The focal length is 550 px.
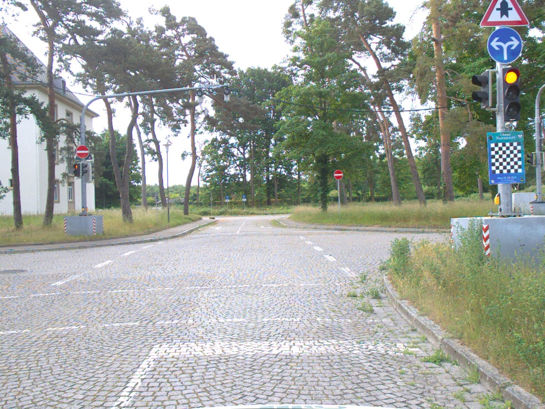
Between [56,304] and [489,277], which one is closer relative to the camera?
[489,277]

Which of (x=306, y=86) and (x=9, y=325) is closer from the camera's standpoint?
(x=9, y=325)

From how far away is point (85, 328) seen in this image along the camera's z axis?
7.06 metres

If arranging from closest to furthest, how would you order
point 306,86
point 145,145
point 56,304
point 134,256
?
point 56,304
point 134,256
point 306,86
point 145,145

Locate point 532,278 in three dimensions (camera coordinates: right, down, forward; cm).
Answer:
(260, 70, 549)

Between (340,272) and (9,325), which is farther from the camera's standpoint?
(340,272)

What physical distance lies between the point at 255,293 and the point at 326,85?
110 ft

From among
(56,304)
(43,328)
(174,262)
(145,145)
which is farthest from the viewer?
(145,145)

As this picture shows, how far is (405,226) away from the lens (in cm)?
2984

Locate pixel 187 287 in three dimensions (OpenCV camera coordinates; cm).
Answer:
(-158, 147, 1021)

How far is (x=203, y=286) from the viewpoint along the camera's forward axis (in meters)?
10.3

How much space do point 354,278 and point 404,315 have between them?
3358mm

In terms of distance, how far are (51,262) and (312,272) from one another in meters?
8.46

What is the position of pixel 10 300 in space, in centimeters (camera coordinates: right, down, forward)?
(-465, 163, 979)

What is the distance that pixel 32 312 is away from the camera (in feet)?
28.0

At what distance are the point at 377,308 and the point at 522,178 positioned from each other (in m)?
3.56

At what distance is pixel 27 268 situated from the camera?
1458 centimetres

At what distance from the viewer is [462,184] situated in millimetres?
41479

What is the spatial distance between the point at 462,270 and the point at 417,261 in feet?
7.98

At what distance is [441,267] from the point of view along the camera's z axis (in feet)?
24.5

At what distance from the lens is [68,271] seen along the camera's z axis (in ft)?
45.0

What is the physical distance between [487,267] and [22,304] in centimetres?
735

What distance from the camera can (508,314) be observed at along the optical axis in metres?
5.62
